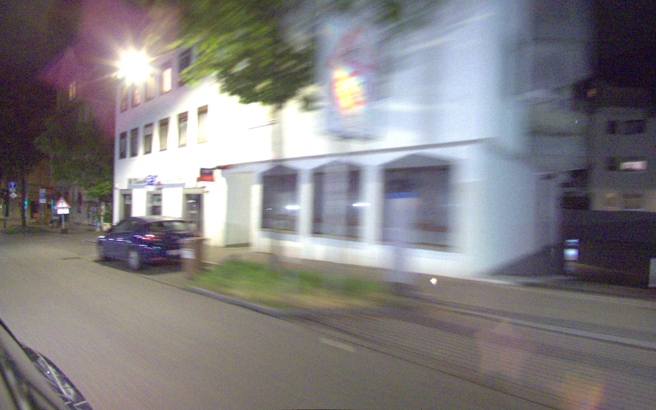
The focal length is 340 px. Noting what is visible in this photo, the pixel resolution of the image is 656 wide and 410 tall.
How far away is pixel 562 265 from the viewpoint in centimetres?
1826

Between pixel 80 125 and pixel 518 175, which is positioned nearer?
pixel 518 175

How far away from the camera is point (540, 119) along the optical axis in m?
8.70

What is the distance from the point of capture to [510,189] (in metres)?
9.18

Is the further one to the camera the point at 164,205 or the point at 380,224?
the point at 164,205

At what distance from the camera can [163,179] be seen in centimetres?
1676

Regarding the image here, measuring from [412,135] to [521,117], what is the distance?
3.17 meters

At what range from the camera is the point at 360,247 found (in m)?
9.20

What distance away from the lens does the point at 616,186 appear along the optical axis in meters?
26.1

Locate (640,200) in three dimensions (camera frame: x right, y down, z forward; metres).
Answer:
(23.58, -0.26, 25.34)

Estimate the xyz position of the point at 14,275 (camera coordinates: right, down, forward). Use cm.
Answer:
(-764, 173, 844)

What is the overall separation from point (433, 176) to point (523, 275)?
185 inches

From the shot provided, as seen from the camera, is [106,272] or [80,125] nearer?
[106,272]

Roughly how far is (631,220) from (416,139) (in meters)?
20.0

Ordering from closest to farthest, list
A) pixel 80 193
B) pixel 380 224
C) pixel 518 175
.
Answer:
pixel 380 224 < pixel 518 175 < pixel 80 193

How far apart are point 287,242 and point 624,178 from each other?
2841cm

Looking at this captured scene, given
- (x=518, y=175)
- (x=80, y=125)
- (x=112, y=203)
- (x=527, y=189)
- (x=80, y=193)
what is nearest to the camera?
(x=518, y=175)

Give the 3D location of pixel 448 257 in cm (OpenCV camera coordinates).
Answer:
(278, 117, 759)

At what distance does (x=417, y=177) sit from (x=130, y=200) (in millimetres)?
17744

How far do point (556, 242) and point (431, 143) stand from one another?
476 inches

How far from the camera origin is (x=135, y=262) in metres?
9.17

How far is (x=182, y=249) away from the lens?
8.03m

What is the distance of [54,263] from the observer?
1081cm
